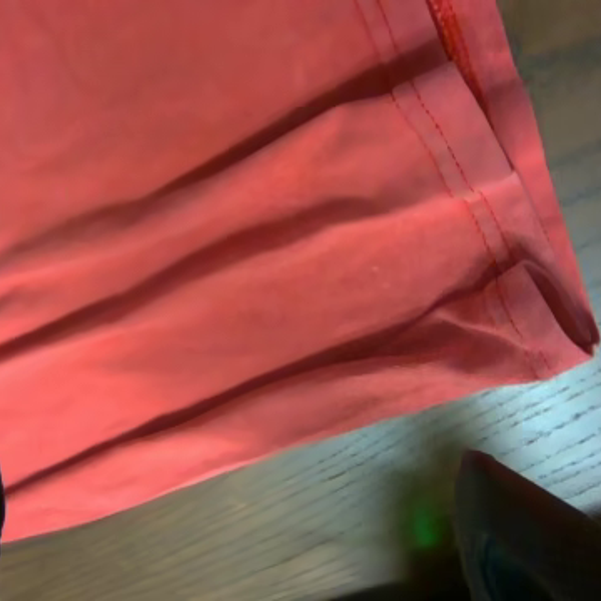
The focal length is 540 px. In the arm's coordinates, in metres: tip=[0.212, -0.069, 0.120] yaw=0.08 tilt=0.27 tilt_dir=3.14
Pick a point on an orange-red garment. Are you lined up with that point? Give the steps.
Orange-red garment: at (122, 241)
Going straight down, the gripper lands at: (315, 258)
Offset right in the image ≈ -0.083 m
Offset up in the image ≈ -0.001 m
Image right, in the arm's axes = (cos(yaw), sin(yaw)) = (cos(0.08), sin(0.08)) = (0.997, 0.080)
Image up, in the arm's axes = (-sin(yaw), cos(yaw)) = (-0.080, 0.997)
Move = offset right × image right + offset up × image up = -0.083 × (0.997, 0.080) + (-0.001) × (-0.080, 0.997) = (-0.083, -0.008) m
Target = tip + move = (0.212, -0.069) + (-0.083, -0.008) = (0.129, -0.077) m
Length of the move = √((-0.083)² + (-0.008)²) = 0.083 m
Lined up (within 0.02 m)? 0.083 ≥ 0.02, so no
